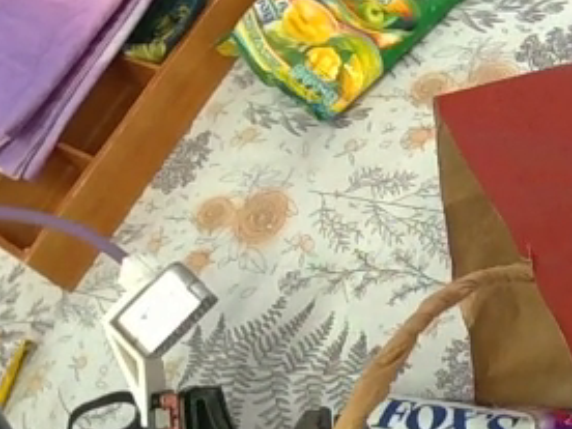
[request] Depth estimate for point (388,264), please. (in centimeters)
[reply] 49.2 centimeters
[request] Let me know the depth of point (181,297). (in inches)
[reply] 14.7 inches
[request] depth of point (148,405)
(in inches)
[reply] 14.2 inches
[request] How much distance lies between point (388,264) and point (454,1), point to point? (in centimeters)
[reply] 20.0 centimeters
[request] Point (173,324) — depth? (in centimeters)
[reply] 37.1 centimeters
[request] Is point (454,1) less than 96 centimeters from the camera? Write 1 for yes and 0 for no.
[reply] 1
